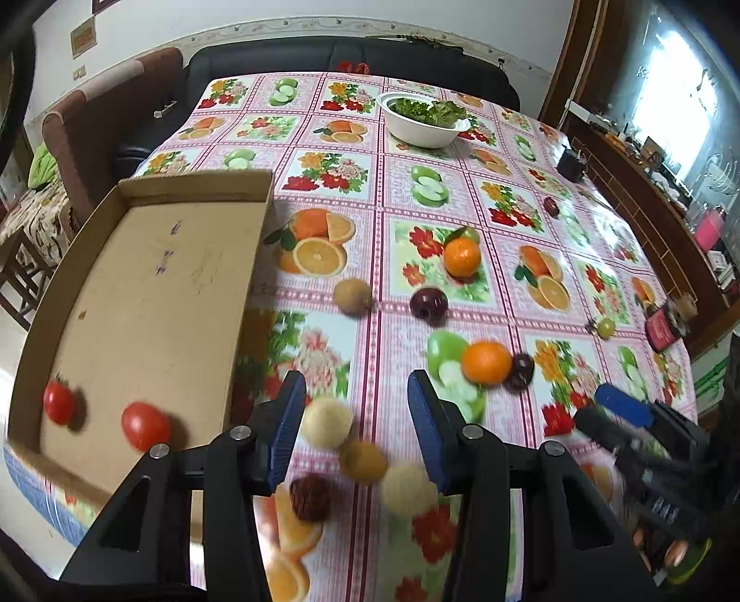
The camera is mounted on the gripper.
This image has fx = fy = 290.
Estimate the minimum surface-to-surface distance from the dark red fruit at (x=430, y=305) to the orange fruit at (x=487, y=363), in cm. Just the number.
3.1
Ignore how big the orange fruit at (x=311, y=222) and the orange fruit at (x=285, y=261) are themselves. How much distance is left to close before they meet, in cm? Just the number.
1.8
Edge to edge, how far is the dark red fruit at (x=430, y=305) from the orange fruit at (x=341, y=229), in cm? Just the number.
8.6
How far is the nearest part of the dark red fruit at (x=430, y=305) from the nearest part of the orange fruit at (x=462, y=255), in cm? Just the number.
3.6
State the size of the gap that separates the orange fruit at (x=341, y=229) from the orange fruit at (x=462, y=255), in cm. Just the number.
8.4
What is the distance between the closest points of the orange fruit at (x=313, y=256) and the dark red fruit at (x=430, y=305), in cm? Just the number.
6.4
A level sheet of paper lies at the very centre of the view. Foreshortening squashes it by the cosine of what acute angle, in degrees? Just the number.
34
